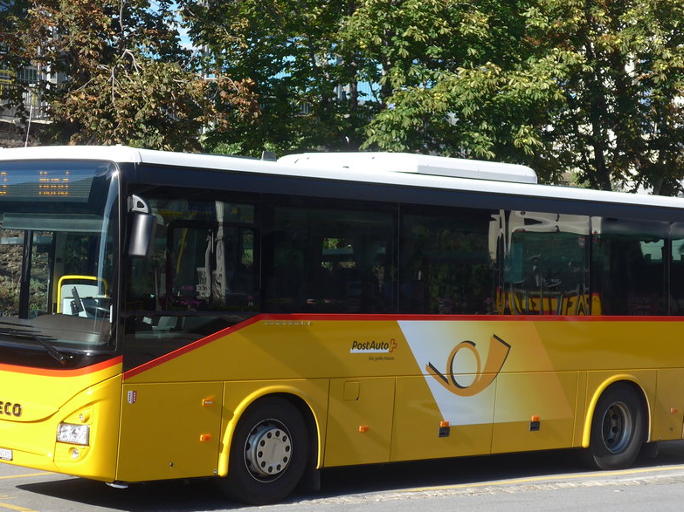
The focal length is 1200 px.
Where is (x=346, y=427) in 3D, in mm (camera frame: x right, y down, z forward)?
(40, 1551, 10902)

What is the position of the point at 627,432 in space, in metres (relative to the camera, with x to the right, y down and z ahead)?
(3.25, 2.01, 13.70)

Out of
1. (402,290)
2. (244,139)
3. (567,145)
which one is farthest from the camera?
(567,145)

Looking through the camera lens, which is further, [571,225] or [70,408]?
[571,225]

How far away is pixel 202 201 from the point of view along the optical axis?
993 centimetres

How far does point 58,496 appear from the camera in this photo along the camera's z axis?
10578 mm

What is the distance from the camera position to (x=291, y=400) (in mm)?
10584

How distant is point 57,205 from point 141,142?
37.3ft

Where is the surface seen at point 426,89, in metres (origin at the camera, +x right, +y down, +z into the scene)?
(1.73, -3.41, 24.57)

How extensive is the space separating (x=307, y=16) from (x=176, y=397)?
16311 mm

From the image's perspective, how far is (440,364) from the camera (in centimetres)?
1164

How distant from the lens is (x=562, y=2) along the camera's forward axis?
30.4 meters

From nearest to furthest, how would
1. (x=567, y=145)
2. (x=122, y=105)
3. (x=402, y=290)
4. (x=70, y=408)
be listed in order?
1. (x=70, y=408)
2. (x=402, y=290)
3. (x=122, y=105)
4. (x=567, y=145)

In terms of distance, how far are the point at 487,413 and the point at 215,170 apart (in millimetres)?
3966

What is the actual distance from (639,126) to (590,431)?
21.0 m

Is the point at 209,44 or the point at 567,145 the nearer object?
the point at 209,44

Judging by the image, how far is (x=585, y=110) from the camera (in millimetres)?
32793

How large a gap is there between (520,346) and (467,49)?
45.9ft

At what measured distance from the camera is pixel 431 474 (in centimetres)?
1294

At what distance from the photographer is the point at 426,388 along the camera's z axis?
1152 cm

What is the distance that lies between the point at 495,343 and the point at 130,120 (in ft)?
34.3

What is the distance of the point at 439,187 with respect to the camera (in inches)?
462

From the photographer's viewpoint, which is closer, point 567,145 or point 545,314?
point 545,314
